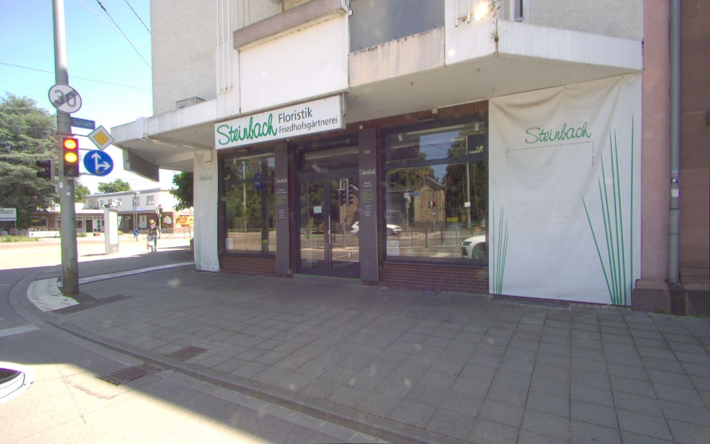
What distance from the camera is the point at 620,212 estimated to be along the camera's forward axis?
5.34 m

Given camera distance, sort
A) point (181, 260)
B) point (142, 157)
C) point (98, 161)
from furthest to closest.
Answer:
point (181, 260), point (142, 157), point (98, 161)

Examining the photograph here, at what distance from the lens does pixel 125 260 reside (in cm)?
1460

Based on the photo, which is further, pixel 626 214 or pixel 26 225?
pixel 26 225

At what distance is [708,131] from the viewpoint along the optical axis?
484 centimetres

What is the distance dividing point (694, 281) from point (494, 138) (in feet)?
11.0

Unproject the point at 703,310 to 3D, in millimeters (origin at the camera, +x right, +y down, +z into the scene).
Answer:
(4536, 1021, 4736)

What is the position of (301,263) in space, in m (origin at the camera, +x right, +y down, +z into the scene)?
(-1.28, 0.78, 8.61)

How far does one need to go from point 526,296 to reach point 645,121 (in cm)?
297

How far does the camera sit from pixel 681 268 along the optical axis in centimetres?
496

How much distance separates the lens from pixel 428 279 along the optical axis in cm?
689

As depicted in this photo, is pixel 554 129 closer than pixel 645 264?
No

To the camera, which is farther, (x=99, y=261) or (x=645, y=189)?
(x=99, y=261)

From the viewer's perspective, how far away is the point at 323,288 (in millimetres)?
7412

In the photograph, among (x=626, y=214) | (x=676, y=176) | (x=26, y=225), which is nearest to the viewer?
(x=676, y=176)

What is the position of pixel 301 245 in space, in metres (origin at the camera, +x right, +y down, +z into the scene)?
(-1.29, 0.40, 8.73)

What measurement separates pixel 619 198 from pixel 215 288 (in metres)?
7.52

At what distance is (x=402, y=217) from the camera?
7.73m

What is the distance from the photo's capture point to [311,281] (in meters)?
8.19

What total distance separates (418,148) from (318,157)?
277cm

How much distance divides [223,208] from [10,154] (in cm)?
5465

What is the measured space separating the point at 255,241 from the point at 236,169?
6.73 ft

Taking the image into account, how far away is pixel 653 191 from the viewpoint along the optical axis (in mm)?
5142
